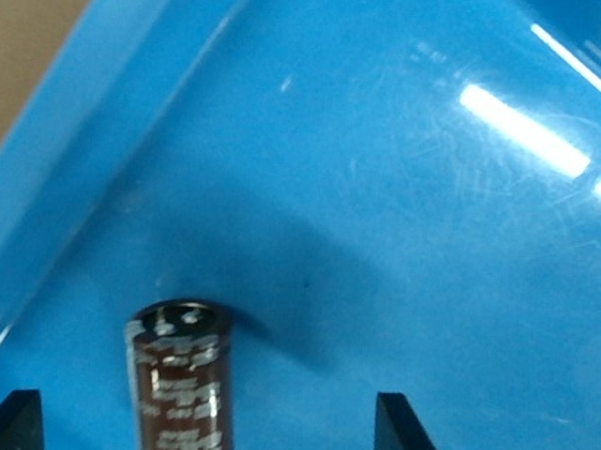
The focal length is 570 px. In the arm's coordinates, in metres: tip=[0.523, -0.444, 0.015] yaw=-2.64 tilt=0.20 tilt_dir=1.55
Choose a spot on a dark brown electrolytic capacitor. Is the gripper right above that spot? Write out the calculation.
Dark brown electrolytic capacitor: at (184, 398)
Where the gripper would land: (208, 423)
Gap right in the image ≈ -0.004 m
Gap up in the image ≈ 0.016 m
Image right, in the arm's axes = (cos(yaw), sin(yaw)) = (cos(-2.64), sin(-2.64)) = (-0.877, -0.481)
Image up, in the arm's axes = (-sin(yaw), cos(yaw)) = (0.481, -0.877)
Move = gap right × image right + gap up × image up = -0.004 × (-0.877, -0.481) + 0.016 × (0.481, -0.877) = (0.011, -0.012) m
Goal = tip + move = (0.523, -0.444) + (0.011, -0.012) = (0.534, -0.456) m
Distance to move = √(0.011² + (-0.012)²) = 0.016 m
Lined up (within 0.02 m)? 0.016 < 0.02, so yes
